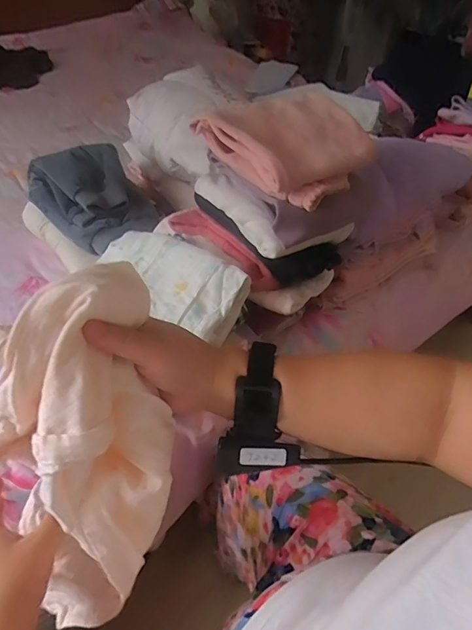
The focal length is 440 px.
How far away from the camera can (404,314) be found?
0.930 metres

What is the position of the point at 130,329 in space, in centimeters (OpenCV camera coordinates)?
(-7.7, 1.1, 32.0)

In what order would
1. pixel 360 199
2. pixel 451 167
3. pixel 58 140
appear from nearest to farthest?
pixel 360 199 < pixel 451 167 < pixel 58 140

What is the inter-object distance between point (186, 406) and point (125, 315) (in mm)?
92

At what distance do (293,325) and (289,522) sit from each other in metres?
0.361

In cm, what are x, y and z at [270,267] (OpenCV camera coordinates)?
(5.3, -7.4, 67.7)

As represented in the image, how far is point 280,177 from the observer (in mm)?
542

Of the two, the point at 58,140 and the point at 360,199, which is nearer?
the point at 360,199

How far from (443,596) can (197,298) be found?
0.454 meters

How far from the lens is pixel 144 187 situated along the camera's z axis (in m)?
1.106

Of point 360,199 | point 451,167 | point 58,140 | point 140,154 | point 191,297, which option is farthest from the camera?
point 58,140

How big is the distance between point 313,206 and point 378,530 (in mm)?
393

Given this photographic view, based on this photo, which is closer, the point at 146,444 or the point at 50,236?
the point at 146,444

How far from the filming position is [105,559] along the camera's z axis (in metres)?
0.340

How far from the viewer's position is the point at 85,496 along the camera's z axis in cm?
32.5

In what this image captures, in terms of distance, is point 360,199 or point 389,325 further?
point 389,325

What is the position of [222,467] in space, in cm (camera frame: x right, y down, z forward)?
(-1.1, 12.3, 35.2)

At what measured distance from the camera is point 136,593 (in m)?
0.941

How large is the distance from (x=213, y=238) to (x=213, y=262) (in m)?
0.121

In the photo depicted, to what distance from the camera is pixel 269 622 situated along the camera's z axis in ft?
1.113

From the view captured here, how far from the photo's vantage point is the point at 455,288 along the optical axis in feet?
3.343

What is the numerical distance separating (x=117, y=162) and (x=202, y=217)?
0.886ft

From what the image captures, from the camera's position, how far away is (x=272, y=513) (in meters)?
0.537
